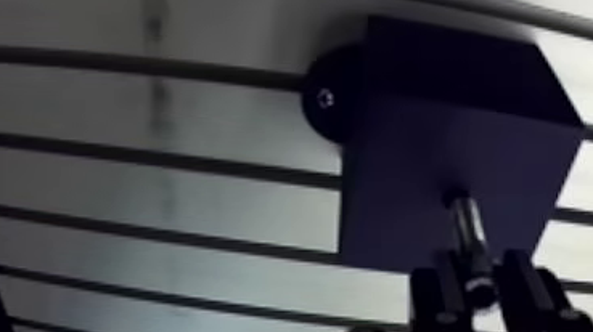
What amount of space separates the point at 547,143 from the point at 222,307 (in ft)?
0.752

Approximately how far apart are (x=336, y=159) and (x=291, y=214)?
0.134 feet

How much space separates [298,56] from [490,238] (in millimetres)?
111

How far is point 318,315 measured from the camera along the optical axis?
14.15 inches

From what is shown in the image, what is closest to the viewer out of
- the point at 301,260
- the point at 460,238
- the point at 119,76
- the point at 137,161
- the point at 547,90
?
the point at 460,238

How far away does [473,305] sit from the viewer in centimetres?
15.3

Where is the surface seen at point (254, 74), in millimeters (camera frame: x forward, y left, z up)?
(275, 19, 41)

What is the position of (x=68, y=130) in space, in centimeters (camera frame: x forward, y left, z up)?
(29.4, 11.4, 1.9)

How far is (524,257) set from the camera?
0.526 ft

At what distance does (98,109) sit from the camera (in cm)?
28.6

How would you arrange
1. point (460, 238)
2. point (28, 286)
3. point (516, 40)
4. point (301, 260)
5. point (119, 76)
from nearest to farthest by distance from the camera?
1. point (460, 238)
2. point (516, 40)
3. point (119, 76)
4. point (301, 260)
5. point (28, 286)

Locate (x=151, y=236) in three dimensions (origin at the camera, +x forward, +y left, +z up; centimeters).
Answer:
(33.2, 8.0, -3.8)

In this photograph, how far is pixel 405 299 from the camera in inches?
13.36

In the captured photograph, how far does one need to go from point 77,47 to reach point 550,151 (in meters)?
0.205

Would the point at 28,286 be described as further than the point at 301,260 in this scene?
Yes

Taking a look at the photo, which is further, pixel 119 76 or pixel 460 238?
pixel 119 76

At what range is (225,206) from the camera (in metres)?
0.313

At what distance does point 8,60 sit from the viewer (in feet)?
0.908

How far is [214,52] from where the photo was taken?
264mm

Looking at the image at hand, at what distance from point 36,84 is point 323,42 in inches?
5.55

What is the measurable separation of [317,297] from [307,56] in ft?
0.480

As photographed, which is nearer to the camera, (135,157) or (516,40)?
(516,40)

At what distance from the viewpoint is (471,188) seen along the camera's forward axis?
0.679 ft
